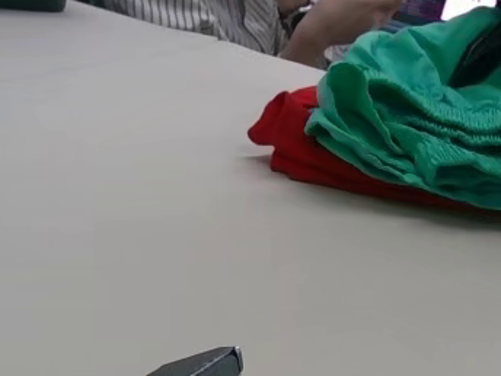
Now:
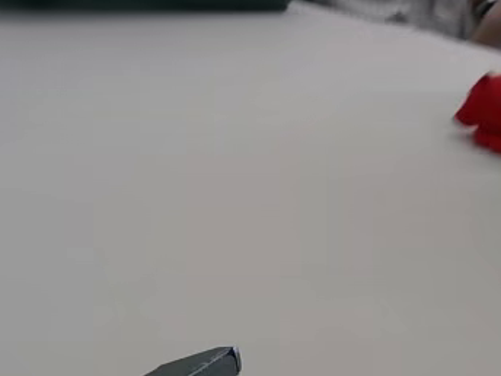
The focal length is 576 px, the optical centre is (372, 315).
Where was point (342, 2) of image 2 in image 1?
[137, 6]
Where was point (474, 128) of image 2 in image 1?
[269, 151]
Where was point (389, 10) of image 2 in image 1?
[193, 18]
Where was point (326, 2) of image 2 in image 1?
[116, 5]
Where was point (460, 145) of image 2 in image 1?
[256, 169]
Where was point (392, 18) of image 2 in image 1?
[196, 26]
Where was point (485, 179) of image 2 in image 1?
[283, 217]
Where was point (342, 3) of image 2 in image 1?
[137, 7]
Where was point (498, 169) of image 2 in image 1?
[300, 203]
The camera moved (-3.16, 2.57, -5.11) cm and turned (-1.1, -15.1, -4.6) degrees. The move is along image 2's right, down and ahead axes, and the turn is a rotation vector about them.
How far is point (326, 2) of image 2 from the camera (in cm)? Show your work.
Same point in image 1: (116, 5)
Lens distortion: too large to triangulate
Depth ≈ 92.5 cm
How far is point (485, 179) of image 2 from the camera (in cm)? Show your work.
Same point in image 1: (283, 217)
Lens distortion: small
Corrected for the turn = (283, 217) rotated by (1.1, 15.1, 4.6) degrees = (444, 205)
Parallax in x = 444 - 485 = -41 px
Pixels from centre = 444 - 372 = 72 px
Depth = (focal length · move right - pixels from centre · move ahead) / parallax = (576 · (-3.16) - 72 · (-5.11)) / (-41) = (-1820.16 - (-367.92)) / (-41) = -1452.24 / (-41) = 35.4 cm
